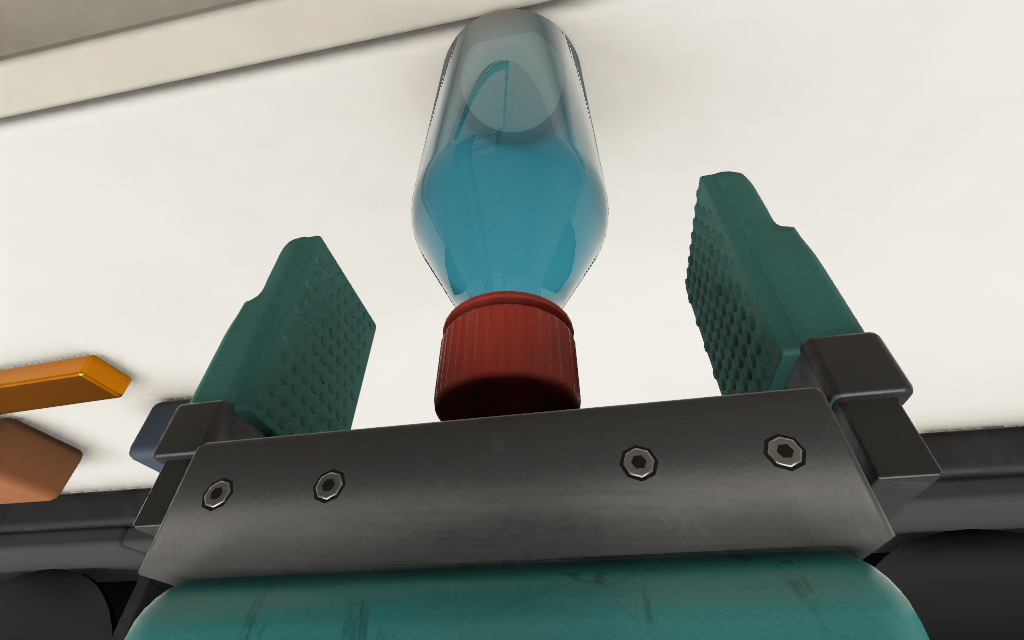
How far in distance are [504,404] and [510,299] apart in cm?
2.1

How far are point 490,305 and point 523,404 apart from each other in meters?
0.021

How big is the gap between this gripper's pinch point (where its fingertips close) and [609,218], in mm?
129

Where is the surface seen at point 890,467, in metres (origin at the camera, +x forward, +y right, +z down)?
(0.062, 0.050, 0.019)

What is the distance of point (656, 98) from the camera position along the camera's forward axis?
19.6cm

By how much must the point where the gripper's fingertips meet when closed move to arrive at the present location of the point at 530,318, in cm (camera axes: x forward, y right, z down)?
(-3.6, 0.3, 1.6)

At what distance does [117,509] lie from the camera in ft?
1.726

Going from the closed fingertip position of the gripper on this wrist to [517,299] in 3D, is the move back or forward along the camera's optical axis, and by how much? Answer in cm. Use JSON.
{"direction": "back", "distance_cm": 3.3}

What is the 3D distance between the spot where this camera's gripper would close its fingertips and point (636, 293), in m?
0.174

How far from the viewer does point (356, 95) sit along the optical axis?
0.196 m

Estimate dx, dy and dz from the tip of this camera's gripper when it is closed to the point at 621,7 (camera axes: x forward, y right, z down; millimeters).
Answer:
(41, 40, -98)

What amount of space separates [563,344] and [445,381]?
25 millimetres

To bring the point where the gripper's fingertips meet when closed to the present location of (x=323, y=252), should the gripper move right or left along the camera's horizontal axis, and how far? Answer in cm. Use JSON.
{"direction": "left", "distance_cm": 5.0}

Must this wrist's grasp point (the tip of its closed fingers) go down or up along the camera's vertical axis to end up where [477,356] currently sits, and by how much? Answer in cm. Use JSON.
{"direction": "down", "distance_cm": 2.3}

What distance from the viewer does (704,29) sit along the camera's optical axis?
176 millimetres

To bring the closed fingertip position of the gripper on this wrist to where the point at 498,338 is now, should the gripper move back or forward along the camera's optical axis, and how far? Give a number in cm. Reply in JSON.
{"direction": "back", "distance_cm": 4.0}

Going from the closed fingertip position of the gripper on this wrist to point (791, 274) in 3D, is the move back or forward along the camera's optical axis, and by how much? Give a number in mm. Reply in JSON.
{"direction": "back", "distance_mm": 46}

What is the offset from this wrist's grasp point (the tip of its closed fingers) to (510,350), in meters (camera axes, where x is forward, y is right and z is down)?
(-0.043, 0.000, 0.022)

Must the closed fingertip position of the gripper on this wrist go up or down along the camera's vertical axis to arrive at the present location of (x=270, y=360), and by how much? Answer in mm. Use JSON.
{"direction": "down", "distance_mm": 24}

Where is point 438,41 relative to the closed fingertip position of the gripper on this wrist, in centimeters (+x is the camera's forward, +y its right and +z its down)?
(5.0, -2.8, -9.1)
